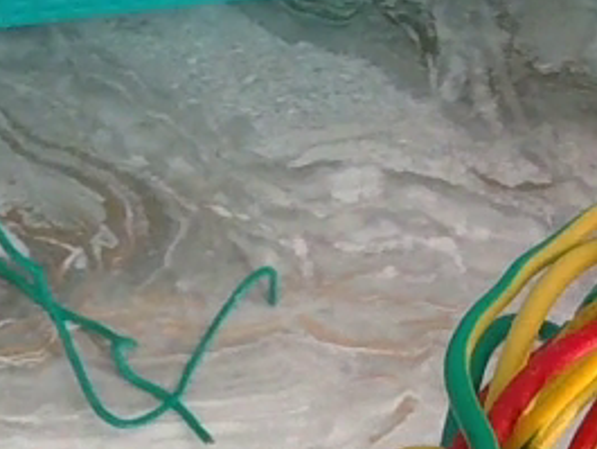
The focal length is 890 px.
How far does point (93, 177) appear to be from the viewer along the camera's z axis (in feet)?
1.054

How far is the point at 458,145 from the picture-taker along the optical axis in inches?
14.76

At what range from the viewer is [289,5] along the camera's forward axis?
1.227ft

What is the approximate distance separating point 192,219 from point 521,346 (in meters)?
0.243

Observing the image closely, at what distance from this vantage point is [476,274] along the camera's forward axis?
0.353m

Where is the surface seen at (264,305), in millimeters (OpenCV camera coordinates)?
(-11, 28, 322)

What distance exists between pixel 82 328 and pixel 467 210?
15.6 cm

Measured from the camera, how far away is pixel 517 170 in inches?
14.93

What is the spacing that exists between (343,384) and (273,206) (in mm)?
71

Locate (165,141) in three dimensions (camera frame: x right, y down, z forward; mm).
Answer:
(-47, -31, 334)

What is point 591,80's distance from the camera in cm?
41.4

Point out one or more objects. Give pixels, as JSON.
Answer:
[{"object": "loose green wire", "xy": [91, 323]}]

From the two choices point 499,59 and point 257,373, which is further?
point 499,59

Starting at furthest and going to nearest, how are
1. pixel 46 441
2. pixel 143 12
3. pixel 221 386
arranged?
pixel 143 12, pixel 221 386, pixel 46 441

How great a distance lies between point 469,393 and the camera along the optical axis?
0.090 m

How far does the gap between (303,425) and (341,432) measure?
0.045 ft

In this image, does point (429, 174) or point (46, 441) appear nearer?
point (46, 441)

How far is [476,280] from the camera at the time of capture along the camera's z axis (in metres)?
0.352
